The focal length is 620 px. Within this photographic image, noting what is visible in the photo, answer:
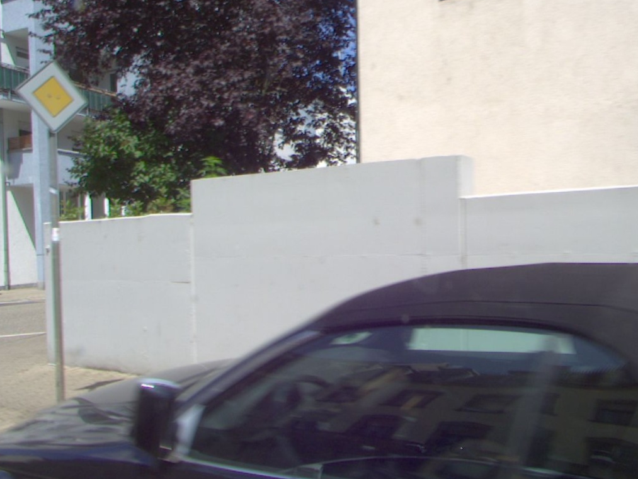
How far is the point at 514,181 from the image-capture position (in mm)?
6507

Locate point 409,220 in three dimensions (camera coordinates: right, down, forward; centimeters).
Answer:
(76, -16, 510)

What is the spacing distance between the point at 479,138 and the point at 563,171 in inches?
38.8

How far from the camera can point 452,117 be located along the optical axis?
6.85 m

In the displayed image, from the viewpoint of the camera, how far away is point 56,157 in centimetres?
2478

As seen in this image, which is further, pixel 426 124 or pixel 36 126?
pixel 36 126

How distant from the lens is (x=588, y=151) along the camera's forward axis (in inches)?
240

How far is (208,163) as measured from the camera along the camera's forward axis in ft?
31.9

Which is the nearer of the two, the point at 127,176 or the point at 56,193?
the point at 127,176

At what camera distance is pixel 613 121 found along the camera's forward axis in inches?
236

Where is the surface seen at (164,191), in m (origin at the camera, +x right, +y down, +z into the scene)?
(-1.84, -0.56, 7.75)

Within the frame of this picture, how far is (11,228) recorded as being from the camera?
25.1 metres

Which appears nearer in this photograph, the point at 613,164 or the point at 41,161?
the point at 613,164

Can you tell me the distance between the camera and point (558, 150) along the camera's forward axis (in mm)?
6265

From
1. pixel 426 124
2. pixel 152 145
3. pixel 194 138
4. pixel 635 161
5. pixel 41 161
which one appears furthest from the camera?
pixel 41 161

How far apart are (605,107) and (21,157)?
77.1 ft

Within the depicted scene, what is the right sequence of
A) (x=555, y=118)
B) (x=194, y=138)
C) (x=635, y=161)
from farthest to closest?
(x=194, y=138) > (x=555, y=118) > (x=635, y=161)

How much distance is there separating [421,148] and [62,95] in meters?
3.69

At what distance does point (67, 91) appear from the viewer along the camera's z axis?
214 inches

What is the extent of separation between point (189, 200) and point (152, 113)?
187 centimetres

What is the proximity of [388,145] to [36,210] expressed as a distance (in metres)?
20.3

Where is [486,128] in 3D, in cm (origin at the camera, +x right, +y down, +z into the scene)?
(186, -118, 667)

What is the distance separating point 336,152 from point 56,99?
743 centimetres
